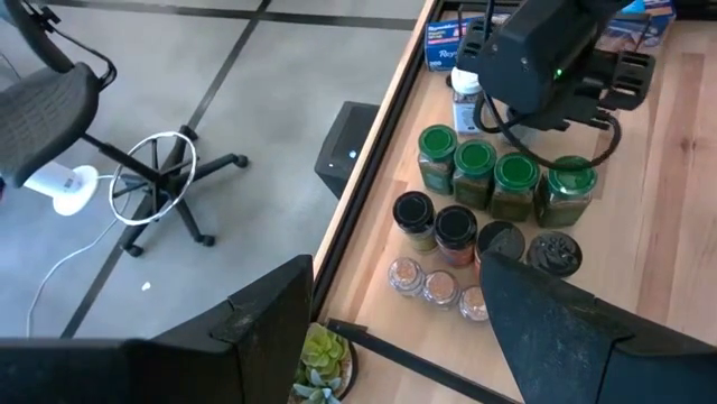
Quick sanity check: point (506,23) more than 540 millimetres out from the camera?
Nope.
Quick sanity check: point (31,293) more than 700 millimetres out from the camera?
Yep.
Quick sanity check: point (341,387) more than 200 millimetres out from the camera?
Yep.
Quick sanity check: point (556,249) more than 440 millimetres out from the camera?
Nope.
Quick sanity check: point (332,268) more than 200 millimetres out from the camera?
Yep.
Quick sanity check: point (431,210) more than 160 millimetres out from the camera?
Yep.
